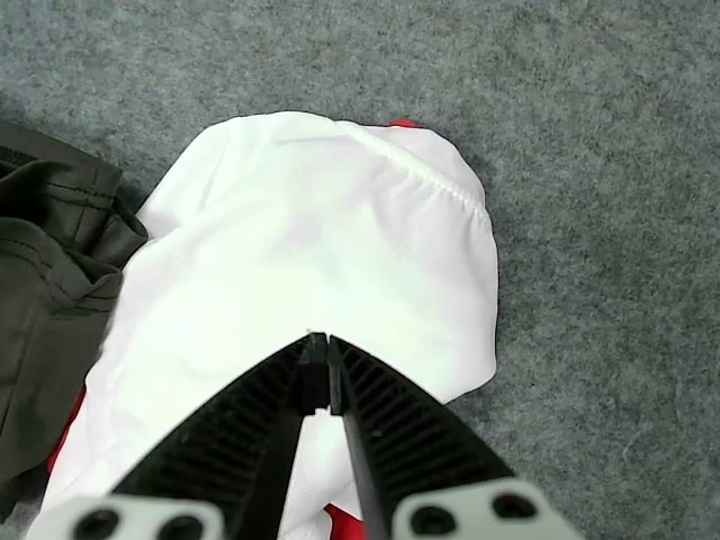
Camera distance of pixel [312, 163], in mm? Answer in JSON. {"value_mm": 219}
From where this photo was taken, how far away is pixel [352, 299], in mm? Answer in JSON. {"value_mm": 202}
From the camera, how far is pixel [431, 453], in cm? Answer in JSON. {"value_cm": 8.8}
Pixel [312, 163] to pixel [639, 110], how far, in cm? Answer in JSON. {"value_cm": 15.5}
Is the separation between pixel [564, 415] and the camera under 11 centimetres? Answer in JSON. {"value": false}
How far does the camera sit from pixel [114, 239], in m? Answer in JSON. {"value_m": 0.235}
